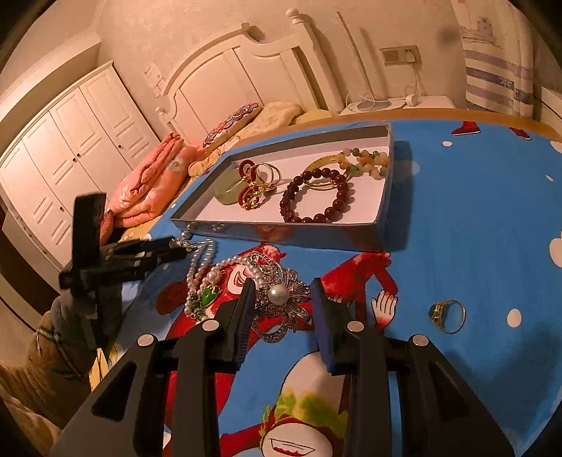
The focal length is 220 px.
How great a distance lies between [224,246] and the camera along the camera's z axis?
0.245 m

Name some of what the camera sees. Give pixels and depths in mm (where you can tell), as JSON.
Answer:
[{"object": "blue cartoon-print cloth", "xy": [474, 218]}, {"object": "gold ring", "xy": [448, 315]}, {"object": "green pendant", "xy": [209, 299], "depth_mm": 193}, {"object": "pearl necklace", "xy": [202, 267]}, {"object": "rhinestone brooch", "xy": [279, 295], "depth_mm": 112}, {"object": "shallow white-lined tray", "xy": [381, 207], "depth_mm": 140}]

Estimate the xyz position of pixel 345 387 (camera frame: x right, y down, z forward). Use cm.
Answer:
(3.6, 9.0, 9.9)

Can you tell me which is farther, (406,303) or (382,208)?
(382,208)

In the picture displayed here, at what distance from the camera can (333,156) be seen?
0.838ft

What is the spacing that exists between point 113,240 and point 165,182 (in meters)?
0.599

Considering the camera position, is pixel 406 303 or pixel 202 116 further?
pixel 202 116

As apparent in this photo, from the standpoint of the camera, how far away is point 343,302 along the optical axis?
0.140 metres

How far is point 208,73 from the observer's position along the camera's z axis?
104.1 cm

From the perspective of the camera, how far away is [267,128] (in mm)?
888

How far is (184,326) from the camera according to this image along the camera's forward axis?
18.5 centimetres

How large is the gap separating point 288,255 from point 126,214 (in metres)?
1.305

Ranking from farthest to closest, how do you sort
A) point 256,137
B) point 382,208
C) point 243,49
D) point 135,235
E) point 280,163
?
point 135,235 → point 243,49 → point 256,137 → point 280,163 → point 382,208

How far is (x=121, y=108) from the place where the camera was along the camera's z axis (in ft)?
4.946

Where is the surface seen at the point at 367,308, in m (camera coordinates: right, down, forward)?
(0.056, 0.050, 0.129)

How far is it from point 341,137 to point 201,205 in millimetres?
243

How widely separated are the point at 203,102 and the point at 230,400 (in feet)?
5.393

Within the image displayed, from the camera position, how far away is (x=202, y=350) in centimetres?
6.0
